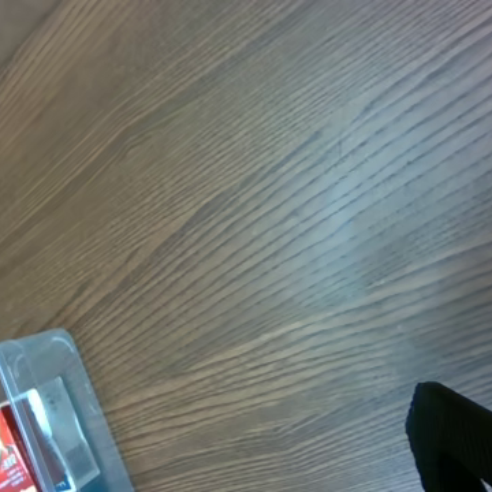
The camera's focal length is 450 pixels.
Input: how far do the fingers have to go forward to get to the container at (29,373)
Round it.
Output: about 24 cm
Input: Which way must you shift to be aligned with the container: left or right?
Output: left
